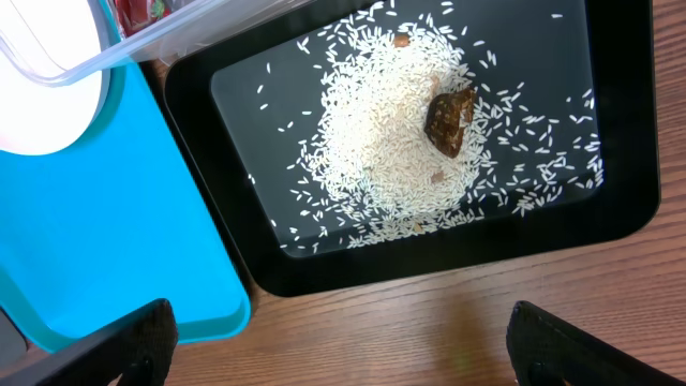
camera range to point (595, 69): 210 millimeters
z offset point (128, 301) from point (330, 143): 110 millimeters
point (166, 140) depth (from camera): 285 millimeters
